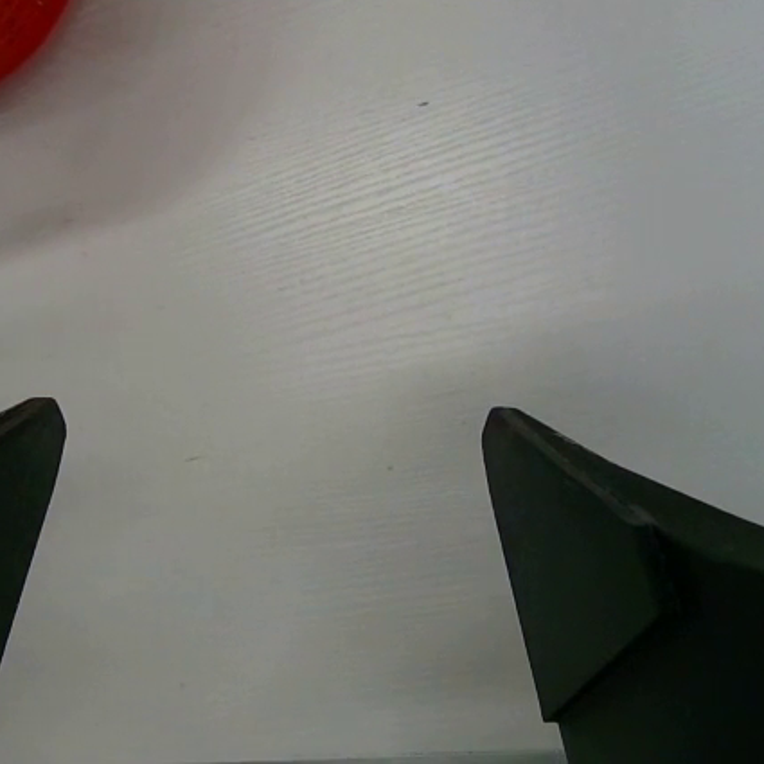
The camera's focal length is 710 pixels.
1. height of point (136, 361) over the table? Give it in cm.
0.0
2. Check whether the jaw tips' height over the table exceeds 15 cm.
Yes
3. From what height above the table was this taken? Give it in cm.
33.2
